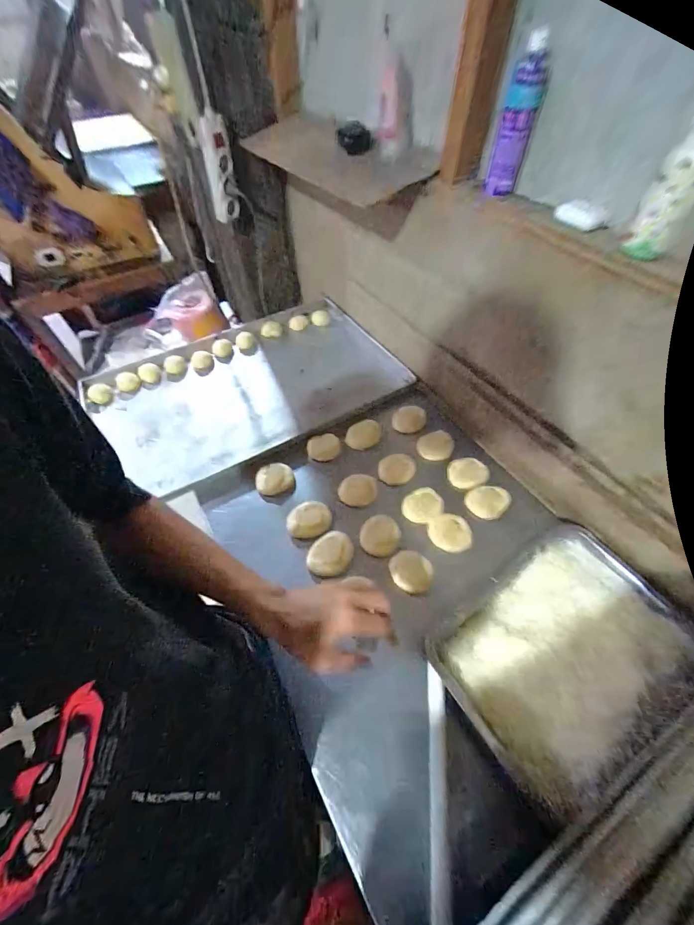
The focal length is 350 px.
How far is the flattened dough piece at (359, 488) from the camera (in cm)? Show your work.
Edges: (337, 491), (377, 491)
Physical size ≈ 8.0 cm
Apparent size = 377 - 337 = 40 px
Depth = focal length · physical size / apparent size = 350 · 8.0 / 40 = 70.0 cm
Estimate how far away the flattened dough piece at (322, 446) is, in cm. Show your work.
Edges: (306, 447), (341, 447)
Physical size ≈ 7.5 cm
Apparent size = 341 - 306 = 35 px
Depth = focal length · physical size / apparent size = 350 · 7.5 / 35 = 75.0 cm
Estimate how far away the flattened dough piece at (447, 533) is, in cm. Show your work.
Edges: (427, 533), (472, 533)
Physical size ≈ 8.1 cm
Apparent size = 472 - 427 = 45 px
Depth = focal length · physical size / apparent size = 350 · 8.1 / 45 = 63.0 cm
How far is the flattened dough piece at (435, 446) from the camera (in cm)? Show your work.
Edges: (415, 446), (454, 446)
Physical size ≈ 8.2 cm
Apparent size = 454 - 415 = 39 px
Depth = focal length · physical size / apparent size = 350 · 8.2 / 39 = 73.6 cm
